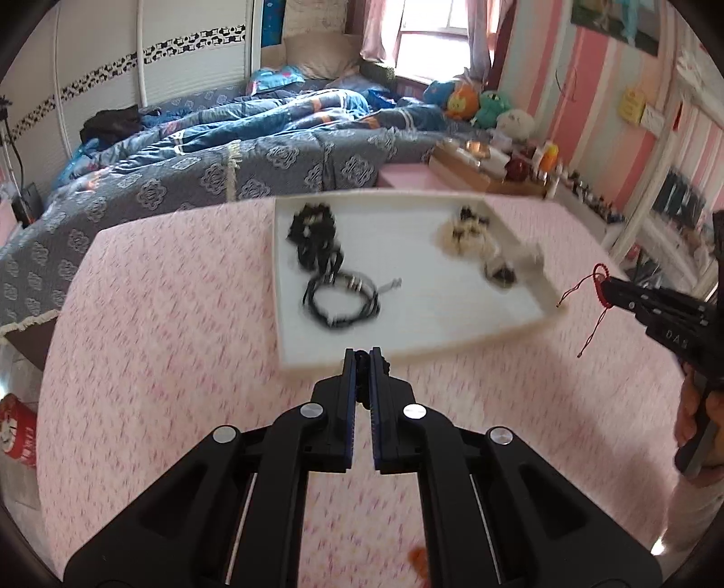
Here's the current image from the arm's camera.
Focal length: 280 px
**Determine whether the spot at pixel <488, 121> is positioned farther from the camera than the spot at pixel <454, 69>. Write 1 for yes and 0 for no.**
0

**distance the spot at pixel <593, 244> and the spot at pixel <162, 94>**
281.7 cm

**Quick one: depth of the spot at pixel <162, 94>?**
143.0 cm

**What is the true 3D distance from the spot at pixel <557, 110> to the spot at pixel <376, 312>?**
116.2 cm

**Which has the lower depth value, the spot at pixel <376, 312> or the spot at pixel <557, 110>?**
The spot at pixel <376, 312>

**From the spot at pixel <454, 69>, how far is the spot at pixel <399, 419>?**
195.1 cm

